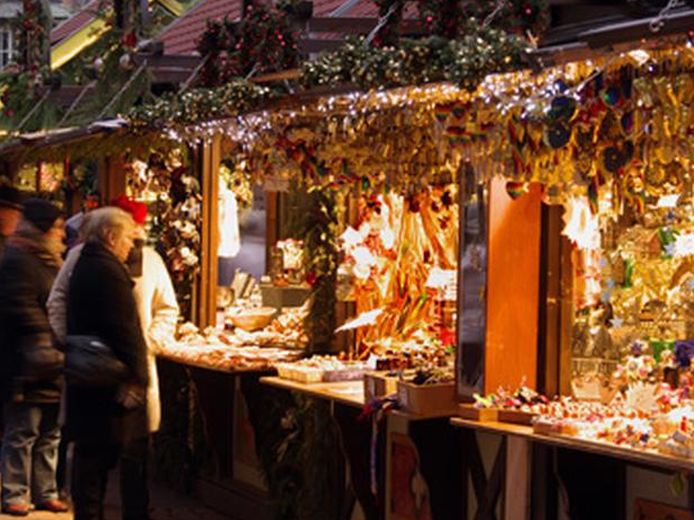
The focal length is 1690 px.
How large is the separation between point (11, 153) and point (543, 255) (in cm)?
802

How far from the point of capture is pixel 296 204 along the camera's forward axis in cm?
1098

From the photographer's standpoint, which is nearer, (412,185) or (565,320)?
(565,320)

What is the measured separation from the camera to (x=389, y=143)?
924 centimetres

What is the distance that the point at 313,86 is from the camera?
828 centimetres

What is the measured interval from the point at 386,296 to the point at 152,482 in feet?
10.8

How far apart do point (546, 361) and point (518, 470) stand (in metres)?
0.60

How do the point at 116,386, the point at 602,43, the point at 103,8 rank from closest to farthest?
the point at 602,43 → the point at 116,386 → the point at 103,8

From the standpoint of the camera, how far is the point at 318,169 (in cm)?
983

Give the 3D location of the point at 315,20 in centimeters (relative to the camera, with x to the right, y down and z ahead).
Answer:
(-17, -126, 892)

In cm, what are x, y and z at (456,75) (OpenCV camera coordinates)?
(44, -75, 687)

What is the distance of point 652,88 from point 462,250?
208cm

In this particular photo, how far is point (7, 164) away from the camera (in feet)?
58.4

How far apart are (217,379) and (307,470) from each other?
1.65m

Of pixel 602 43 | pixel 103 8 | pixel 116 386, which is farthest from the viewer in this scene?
pixel 103 8

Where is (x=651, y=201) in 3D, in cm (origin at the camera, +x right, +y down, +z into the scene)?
(136, -26, 755)

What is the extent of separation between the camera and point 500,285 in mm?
7919

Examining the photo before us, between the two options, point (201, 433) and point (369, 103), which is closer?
point (369, 103)

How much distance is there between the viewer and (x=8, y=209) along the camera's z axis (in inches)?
418

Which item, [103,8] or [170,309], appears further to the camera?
[103,8]

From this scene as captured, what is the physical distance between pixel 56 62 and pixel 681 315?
12.0 metres

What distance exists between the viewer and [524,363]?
26.1 ft

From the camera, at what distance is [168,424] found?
39.2 feet
